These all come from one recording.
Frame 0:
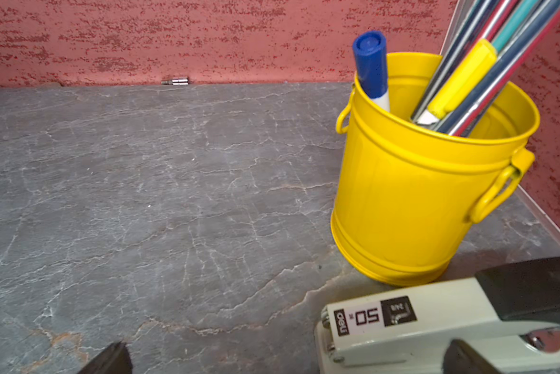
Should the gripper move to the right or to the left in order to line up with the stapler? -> right
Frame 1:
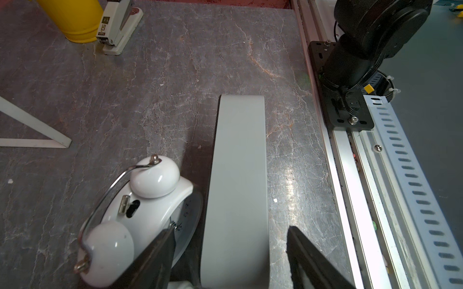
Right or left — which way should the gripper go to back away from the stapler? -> right
